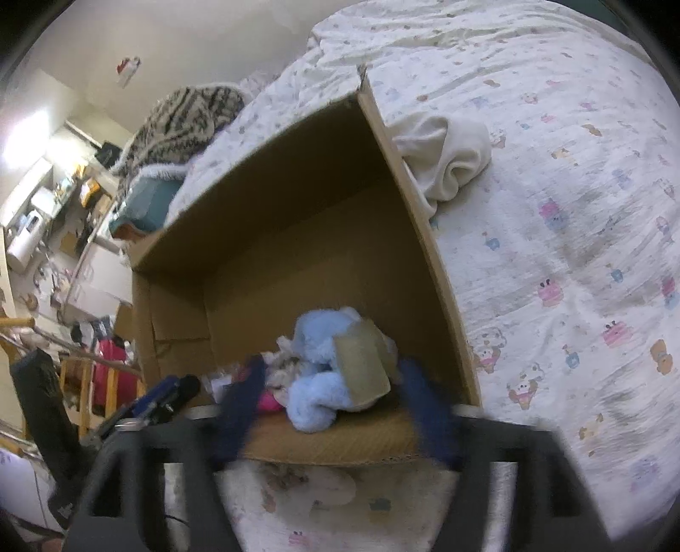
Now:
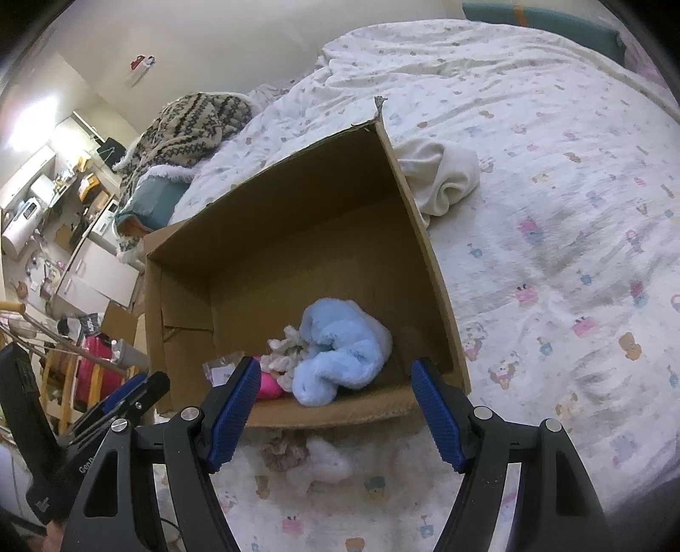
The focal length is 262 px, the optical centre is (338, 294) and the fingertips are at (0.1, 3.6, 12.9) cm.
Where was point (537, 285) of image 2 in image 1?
[562, 280]
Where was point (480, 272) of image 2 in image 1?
[498, 267]
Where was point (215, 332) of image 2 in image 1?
[212, 339]
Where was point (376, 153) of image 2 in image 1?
[363, 132]
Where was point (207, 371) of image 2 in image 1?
[206, 384]
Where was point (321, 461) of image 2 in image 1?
[321, 485]
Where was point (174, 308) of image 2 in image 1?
[166, 320]
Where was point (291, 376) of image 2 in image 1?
[287, 394]
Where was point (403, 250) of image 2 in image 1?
[406, 244]
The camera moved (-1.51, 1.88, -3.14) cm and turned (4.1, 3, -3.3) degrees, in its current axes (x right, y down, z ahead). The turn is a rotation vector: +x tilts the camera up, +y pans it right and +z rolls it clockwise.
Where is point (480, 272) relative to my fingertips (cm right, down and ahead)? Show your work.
In image 1: (498, 267)
Lens distortion: large, but it mostly cancels out here
Corrected for the turn = (498, 267) rotated by (-4.1, -3, 3.3) degrees = (480, 295)
Parallax in y = 295 − 272 = 23 px
Pixels from centre = 295 − 294 = 1 px
Depth = (focal length × move down − pixels from centre × move ahead) / parallax = (262 × 1.88 − 1 × (-3.14)) / 23 = (492.56 − (-3.14)) / 23 = 495.7 / 23 = 21.6 cm
Right of the camera ≈ 13.2 cm
Down from the camera ≈ -2.0 cm
Offset = (right, down, depth) − fingertips = (13.2, -2.0, 21.6) − (0.1, 3.6, 12.9) = (13.1, -5.6, 8.7) cm
Would the fingertips close on that exact spot? no
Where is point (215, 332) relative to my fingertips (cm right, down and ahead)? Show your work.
In image 1: (212, 339)
Lens distortion: too large to triangulate
Depth by eye ≈ 31.6 cm
Right of the camera ≈ -16.2 cm
Down from the camera ≈ 5.0 cm
Offset = (right, down, depth) − fingertips = (-16.2, 5.0, 31.6) − (0.1, 3.6, 12.9) = (-16.3, 1.4, 18.7) cm
Would the fingertips close on that exact spot? no
